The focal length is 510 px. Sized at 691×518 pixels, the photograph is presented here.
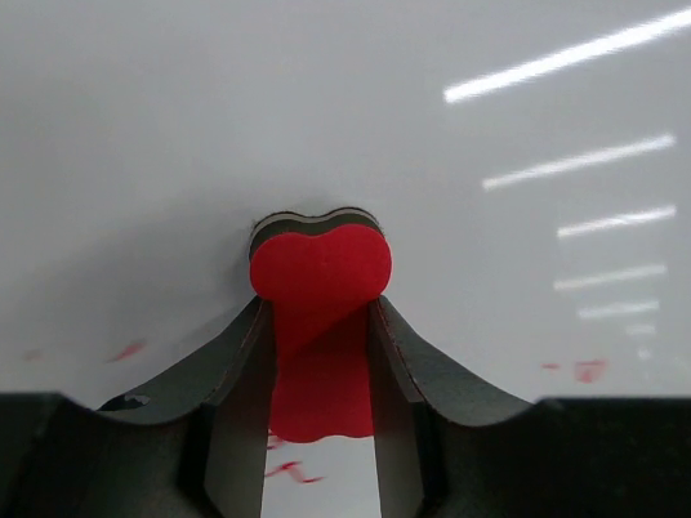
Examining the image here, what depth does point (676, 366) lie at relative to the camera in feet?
0.621

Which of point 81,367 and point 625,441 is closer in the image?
point 625,441

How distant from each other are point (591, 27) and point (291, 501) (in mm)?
177

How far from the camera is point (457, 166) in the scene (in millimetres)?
139

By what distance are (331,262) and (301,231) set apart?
0.011 m

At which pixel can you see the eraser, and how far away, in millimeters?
(320, 276), 134 millimeters

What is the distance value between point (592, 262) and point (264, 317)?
106 millimetres

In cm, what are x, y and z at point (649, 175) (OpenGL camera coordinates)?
(9.0, 2.5, -15.2)

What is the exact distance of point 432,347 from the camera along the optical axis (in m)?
0.104

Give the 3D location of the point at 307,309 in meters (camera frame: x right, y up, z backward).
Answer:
(-0.010, -0.014, -0.138)

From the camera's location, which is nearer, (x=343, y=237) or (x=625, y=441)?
(x=625, y=441)

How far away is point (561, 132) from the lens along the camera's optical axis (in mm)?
140

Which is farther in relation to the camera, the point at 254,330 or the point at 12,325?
the point at 12,325

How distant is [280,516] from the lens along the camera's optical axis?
0.601ft

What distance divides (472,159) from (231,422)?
0.315ft

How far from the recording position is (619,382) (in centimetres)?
18.6

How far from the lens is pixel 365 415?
0.505 feet

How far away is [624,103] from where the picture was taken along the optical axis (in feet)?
0.462
